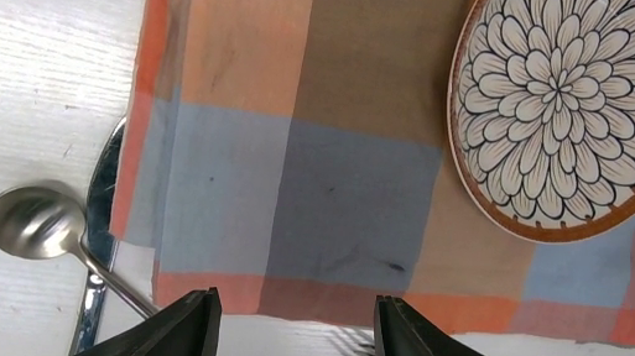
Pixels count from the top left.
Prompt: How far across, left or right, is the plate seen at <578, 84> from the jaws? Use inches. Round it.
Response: 8 inches right or so.

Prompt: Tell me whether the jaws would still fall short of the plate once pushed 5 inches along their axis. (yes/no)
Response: yes

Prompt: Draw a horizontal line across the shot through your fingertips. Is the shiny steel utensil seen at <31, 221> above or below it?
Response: The shiny steel utensil seen at <31, 221> appears above the fingertips in the shot.

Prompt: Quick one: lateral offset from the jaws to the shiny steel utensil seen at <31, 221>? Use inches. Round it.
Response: My estimate is 6 inches left.

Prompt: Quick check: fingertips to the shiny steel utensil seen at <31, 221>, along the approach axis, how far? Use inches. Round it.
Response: I'd say 4 inches.

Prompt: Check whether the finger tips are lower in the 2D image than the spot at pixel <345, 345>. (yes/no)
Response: No.

